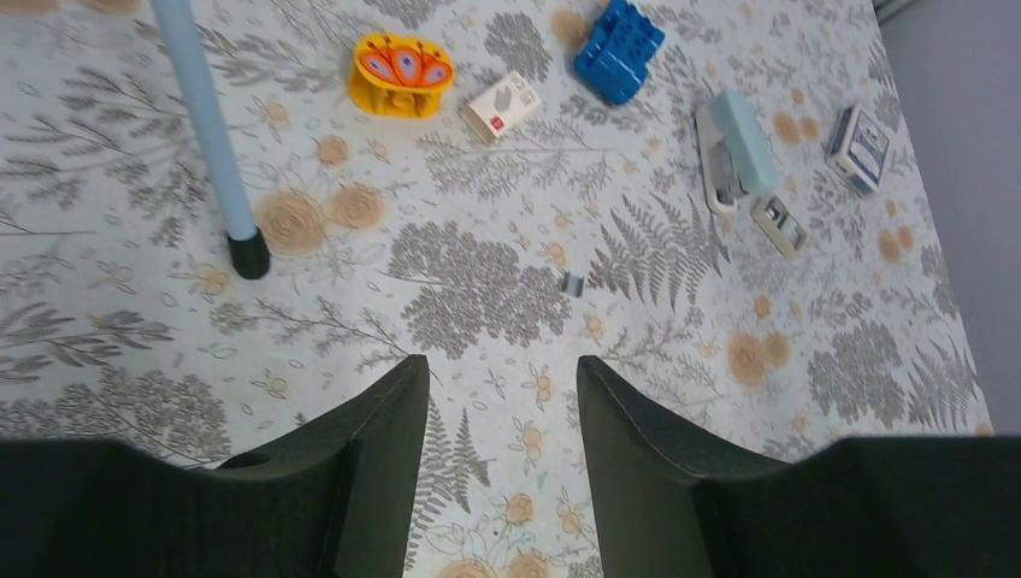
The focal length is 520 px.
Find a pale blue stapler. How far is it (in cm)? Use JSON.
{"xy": [738, 169], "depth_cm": 43.1}
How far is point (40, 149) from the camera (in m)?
0.257
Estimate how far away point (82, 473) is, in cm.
3.2
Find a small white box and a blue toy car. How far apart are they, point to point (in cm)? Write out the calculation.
Small white box: at (501, 107), depth ~ 36.6 cm
Blue toy car: at (625, 39), depth ~ 40.6 cm
Difference in the image plane ~ 11.9 cm
Depth difference = 40.6 - 36.6 = 4.0 cm
Distance = sqrt(difference in the image plane**2 + depth difference**2) = sqrt(11.9**2 + 4.0**2) = 12.6 cm
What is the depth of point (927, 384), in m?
0.544
